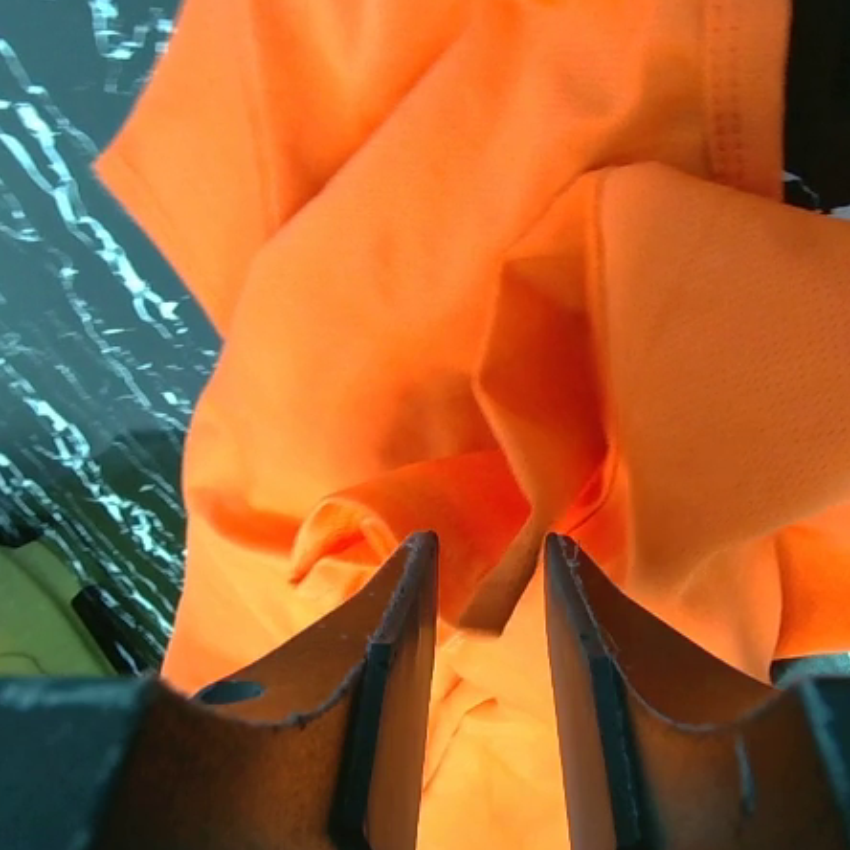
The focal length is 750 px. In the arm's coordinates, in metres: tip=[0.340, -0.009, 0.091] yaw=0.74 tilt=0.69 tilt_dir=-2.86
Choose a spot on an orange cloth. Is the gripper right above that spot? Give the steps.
Orange cloth: pixel (479, 232)
Going straight down, the gripper lands at: (560, 486)
Error right in the picture ≈ -0.044 m
Error up in the picture ≈ 0.041 m
Picture right, in the arm's axes = (cos(yaw), sin(yaw)) = (cos(0.74), sin(0.74)) = (0.738, 0.674)
Picture up, in the arm's axes = (-sin(yaw), cos(yaw)) = (-0.674, 0.738)
Move = error right · picture right + error up · picture up = -0.044 · (0.738, 0.674) + 0.041 · (-0.674, 0.738) = (-0.060, 0.001) m
Goal = tip + move = (0.340, -0.009) + (-0.060, 0.001) = (0.280, -0.008) m
Distance to move = √((-0.060)² + 0.001²) = 0.060 m
Lined up (within 0.02 m)? 0.060 ≥ 0.02, so no
